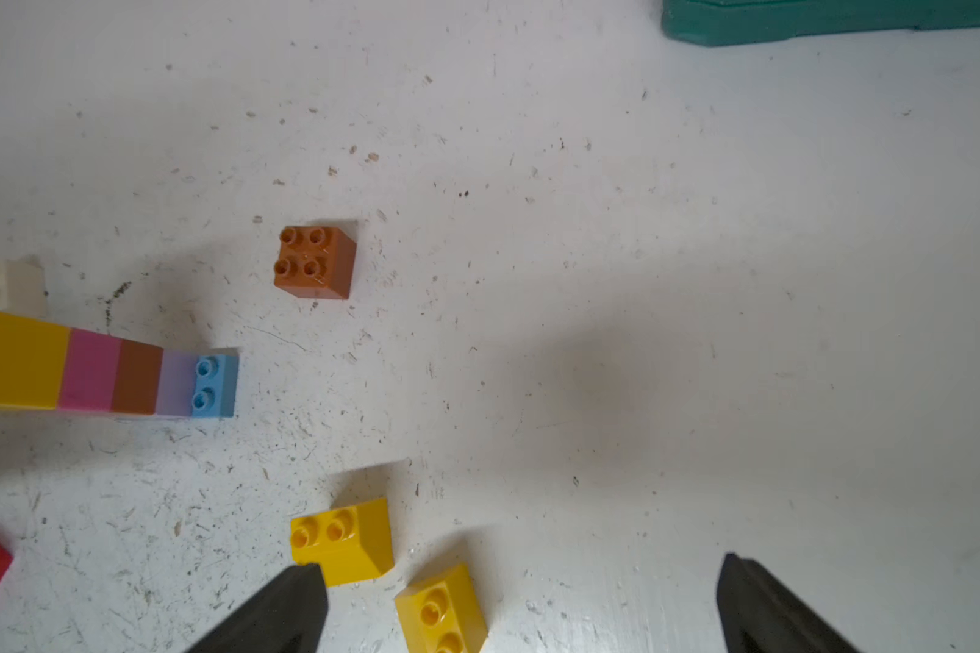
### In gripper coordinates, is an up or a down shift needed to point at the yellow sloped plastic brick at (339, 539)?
down

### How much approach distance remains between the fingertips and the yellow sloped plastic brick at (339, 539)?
around 60 millimeters

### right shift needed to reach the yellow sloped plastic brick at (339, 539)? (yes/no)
no

